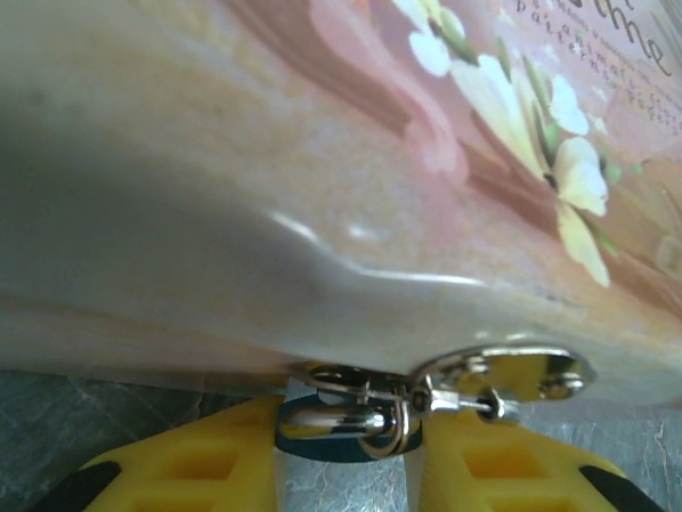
<question>Please compute the straight-line distance between the spot at pixel (681, 471) and the spot at pixel (120, 431).
(1) 155 millimetres
(2) 259 millimetres
(3) 433 millimetres
(4) 722 millimetres</question>
<answer>(2) 259 millimetres</answer>
<question>Estimate the true distance between the spot at pixel (373, 447) and the spot at pixel (497, 440).</question>
<answer>21 millimetres.</answer>
<question>depth from camera for the spot at pixel (497, 440)
(1) 107 millimetres
(2) 160 millimetres
(3) 72 millimetres
(4) 239 millimetres</question>
<answer>(3) 72 millimetres</answer>
<question>From this vantage point, how far off is the spot at pixel (332, 490)?
(1) 225 millimetres
(2) 112 millimetres</question>
<answer>(2) 112 millimetres</answer>
<question>I need to know: is the spot at pixel (373, 447) nearer the camera than the spot at pixel (659, 500) is?
(1) Yes
(2) No</question>
<answer>(1) Yes</answer>
